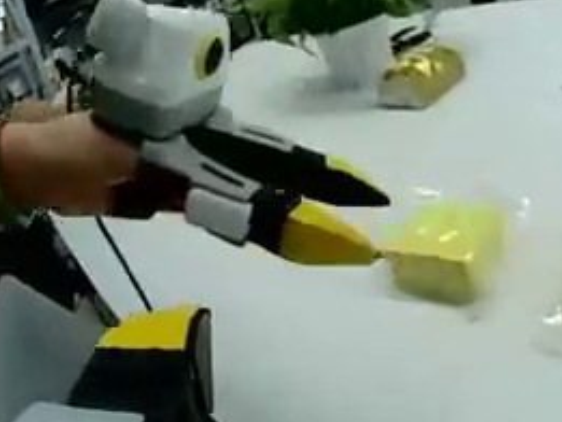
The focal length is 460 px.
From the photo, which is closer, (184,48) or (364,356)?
(184,48)

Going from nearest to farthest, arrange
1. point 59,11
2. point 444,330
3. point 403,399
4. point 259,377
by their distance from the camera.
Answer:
point 403,399 < point 444,330 < point 259,377 < point 59,11

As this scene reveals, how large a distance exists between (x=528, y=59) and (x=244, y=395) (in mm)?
690

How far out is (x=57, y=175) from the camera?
25.5 centimetres

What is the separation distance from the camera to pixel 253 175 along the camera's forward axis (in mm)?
290

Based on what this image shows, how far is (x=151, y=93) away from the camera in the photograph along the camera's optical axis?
9.04 inches

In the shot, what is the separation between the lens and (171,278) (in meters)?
0.574

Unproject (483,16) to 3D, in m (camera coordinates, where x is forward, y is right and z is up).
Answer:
(1.015, 0.515, 0.502)

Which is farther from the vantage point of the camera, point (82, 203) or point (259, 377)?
point (259, 377)

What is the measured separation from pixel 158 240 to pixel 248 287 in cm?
24.6

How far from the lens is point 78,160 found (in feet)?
0.820

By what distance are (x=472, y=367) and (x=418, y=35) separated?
0.881 meters

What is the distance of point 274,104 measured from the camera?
1.029 m

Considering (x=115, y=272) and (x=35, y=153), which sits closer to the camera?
(x=35, y=153)

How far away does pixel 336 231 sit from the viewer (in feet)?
0.770

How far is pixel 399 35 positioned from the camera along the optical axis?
1.026 metres

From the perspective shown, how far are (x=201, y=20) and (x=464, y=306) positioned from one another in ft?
0.923

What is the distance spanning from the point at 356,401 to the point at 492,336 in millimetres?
110

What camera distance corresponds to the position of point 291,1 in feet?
2.621

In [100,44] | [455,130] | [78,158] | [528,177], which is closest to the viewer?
[100,44]

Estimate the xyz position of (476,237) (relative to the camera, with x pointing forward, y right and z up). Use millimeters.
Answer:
(336, 152, -25)

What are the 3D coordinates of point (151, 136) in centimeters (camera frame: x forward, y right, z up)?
(24.3, -7.2, 3.7)

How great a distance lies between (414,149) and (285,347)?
0.331 meters
